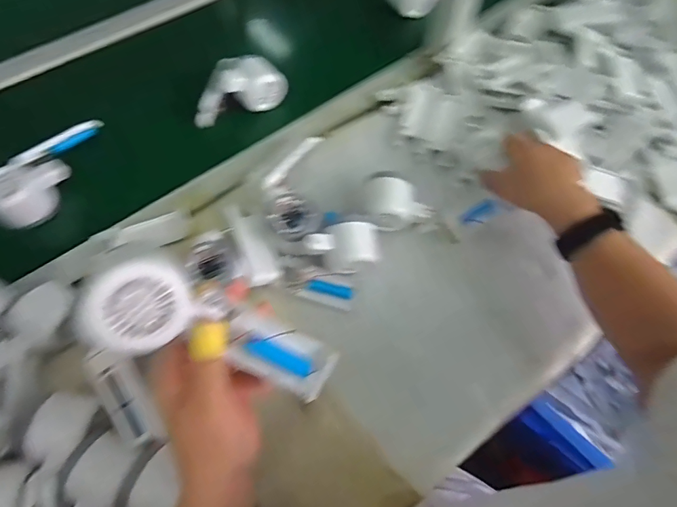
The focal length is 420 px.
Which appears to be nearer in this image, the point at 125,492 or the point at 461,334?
the point at 125,492

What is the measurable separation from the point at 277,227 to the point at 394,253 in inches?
5.47

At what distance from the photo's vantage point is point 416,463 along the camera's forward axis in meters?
0.410

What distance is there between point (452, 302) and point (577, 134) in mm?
285

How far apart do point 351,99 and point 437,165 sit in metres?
0.160

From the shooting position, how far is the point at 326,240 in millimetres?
454

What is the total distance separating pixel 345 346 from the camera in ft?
1.459

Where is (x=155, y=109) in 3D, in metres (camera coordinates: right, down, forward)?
(-0.267, -0.211, 0.616)

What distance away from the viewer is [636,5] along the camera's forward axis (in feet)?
2.170

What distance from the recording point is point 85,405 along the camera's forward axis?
380 millimetres

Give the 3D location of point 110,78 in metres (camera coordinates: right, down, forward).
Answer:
(-0.315, -0.241, 0.581)

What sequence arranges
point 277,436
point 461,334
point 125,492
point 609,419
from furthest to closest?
point 609,419 > point 461,334 > point 277,436 > point 125,492

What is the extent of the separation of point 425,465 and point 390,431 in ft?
0.149

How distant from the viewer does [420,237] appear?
0.508 m

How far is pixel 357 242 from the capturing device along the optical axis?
1.520ft

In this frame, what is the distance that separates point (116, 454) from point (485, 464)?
1.501 feet

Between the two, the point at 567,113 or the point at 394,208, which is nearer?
the point at 394,208

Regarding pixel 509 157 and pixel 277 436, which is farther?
pixel 509 157

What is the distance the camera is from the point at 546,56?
598 mm

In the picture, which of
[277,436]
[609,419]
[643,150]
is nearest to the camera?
[277,436]

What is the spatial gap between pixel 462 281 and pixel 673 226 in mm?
296

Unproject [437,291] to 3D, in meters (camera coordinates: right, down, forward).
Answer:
(0.115, 0.044, 0.489)

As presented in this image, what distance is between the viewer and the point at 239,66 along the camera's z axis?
1.852 ft
